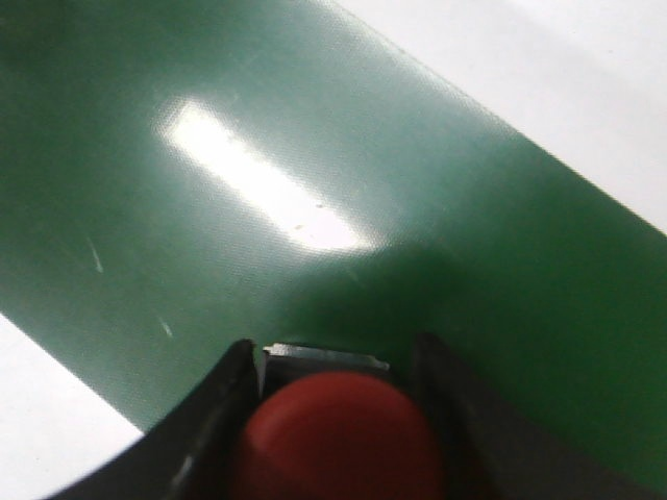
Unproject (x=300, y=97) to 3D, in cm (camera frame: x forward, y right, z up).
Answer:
(16.9, -1.0, 4.6)

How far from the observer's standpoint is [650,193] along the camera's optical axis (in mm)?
228

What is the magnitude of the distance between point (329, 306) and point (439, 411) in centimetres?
7.6

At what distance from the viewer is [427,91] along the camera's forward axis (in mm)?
166

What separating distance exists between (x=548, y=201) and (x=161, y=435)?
5.18 inches

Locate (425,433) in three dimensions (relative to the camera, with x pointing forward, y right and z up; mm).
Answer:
(88, 16, -34)

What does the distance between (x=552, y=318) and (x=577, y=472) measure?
10.1 cm

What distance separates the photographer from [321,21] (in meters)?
0.170

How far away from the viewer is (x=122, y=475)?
6.7cm

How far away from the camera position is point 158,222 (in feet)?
0.556

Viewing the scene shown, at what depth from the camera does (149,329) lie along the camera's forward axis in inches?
6.58

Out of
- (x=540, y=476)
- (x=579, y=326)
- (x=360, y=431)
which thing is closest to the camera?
(x=540, y=476)

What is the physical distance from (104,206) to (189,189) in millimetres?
29

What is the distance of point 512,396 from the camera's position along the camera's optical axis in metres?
0.158

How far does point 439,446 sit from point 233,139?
118 mm

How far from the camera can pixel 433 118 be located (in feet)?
0.542

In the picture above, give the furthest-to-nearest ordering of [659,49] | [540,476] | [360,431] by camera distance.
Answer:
[659,49]
[360,431]
[540,476]

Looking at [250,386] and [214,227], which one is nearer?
[250,386]

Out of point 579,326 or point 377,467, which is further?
point 579,326

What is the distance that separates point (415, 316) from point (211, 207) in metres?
0.075

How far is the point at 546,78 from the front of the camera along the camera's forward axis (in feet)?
0.768

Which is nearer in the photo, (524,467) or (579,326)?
(524,467)

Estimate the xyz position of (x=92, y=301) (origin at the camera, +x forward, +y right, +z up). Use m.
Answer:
(0.169, -0.078, -0.021)
